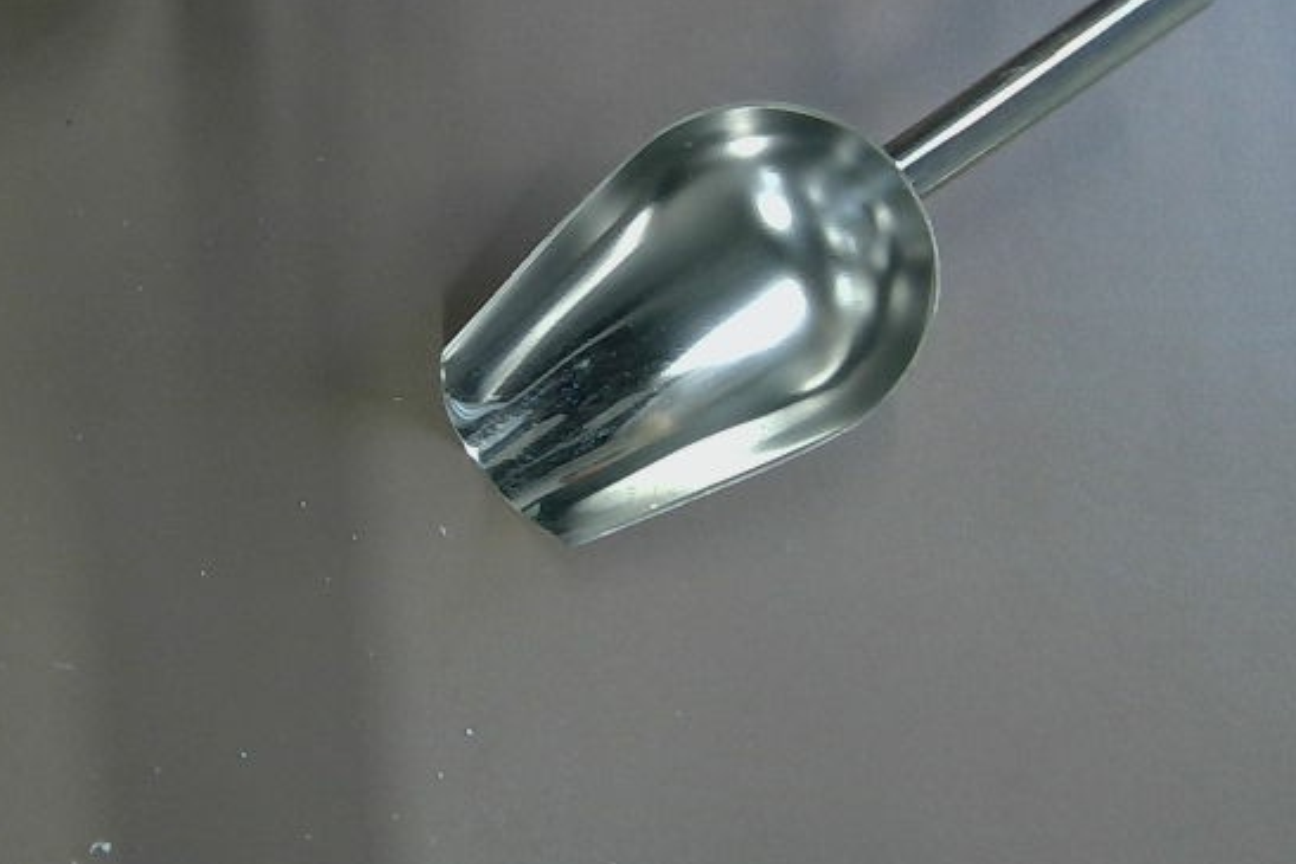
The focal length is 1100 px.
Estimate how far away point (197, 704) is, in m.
0.34
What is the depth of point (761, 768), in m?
0.34
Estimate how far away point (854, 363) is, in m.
0.30
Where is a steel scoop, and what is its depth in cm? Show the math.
Position in the image: (733, 297)
Endpoints: (733, 107), (933, 306)
Size in the image = sqrt((933 - 733)^2 + (306 - 107)^2) = 282 px
True size ≈ 7.7 cm
Distance from the camera = focal length * true size / size in the image = 1100 * 7.7 / 282 = 30.0 cm
